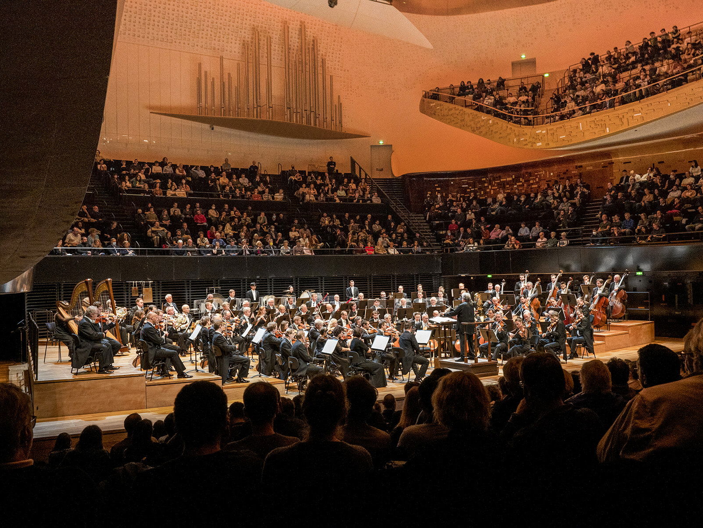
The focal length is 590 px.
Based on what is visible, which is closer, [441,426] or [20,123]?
[20,123]

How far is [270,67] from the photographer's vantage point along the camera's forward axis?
2720cm

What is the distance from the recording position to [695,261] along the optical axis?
16.5 meters

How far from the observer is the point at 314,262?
20.9 meters

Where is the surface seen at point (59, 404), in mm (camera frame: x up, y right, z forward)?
(-2360, -4902, 9963)

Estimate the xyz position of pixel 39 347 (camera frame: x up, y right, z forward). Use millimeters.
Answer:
(-2382, -8905, 16964)

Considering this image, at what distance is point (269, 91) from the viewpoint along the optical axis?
2710cm

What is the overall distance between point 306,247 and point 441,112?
34.2ft

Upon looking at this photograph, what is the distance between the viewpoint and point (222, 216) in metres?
21.7

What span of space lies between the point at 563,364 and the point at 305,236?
1150 centimetres

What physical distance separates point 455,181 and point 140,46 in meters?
15.1

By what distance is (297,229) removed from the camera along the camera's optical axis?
22470 mm

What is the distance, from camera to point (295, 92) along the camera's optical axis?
27.7m

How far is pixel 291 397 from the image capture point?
34.8 ft

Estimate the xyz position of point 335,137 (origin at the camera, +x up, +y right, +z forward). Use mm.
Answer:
(6326, -786, 29297)

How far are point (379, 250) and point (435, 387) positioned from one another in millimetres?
18454

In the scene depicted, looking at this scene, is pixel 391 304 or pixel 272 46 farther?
pixel 272 46

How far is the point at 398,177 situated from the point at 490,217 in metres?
6.61

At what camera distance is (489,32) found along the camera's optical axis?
2752 cm

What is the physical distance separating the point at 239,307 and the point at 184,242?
3.95 m

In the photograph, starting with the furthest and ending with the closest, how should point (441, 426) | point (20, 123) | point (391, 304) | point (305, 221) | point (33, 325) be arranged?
1. point (305, 221)
2. point (391, 304)
3. point (33, 325)
4. point (441, 426)
5. point (20, 123)

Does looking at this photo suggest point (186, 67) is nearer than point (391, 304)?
No

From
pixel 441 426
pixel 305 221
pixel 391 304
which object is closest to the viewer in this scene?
pixel 441 426
